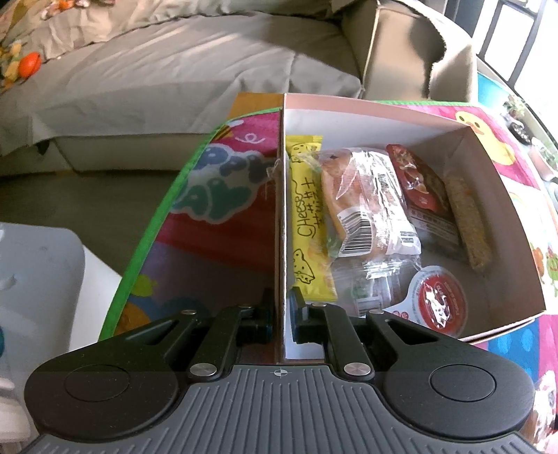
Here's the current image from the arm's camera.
- front-most of the surface at (413, 372), the surface at (315, 317): the surface at (413, 372)
- point-to-point distance the surface at (315, 317)–the surface at (118, 357): 9 cm
- the surface at (118, 357) depth value: 5 cm
- the surface at (218, 360) distance from lens: 6 cm
- the surface at (254, 328) depth estimate: 9 cm
